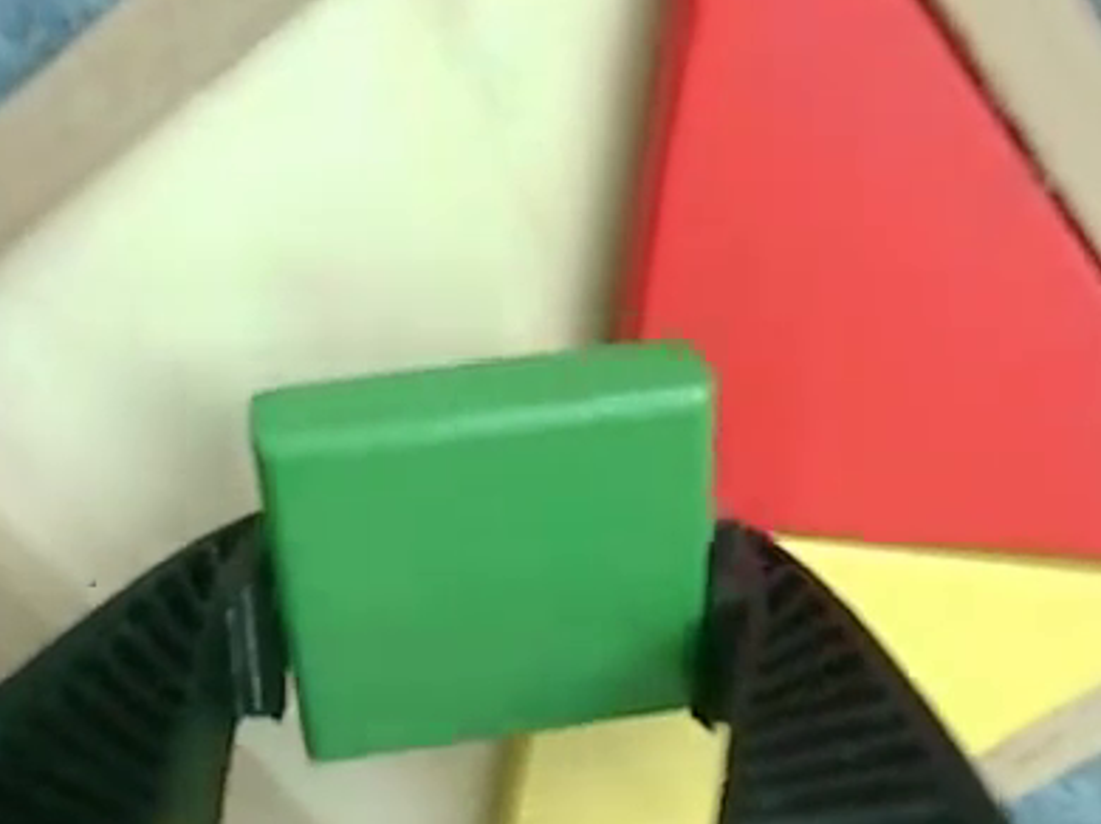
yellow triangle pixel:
(933, 639)
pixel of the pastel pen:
No pastel pen visible
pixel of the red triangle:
(876, 320)
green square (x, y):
(481, 529)
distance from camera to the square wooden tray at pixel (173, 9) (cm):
10.6
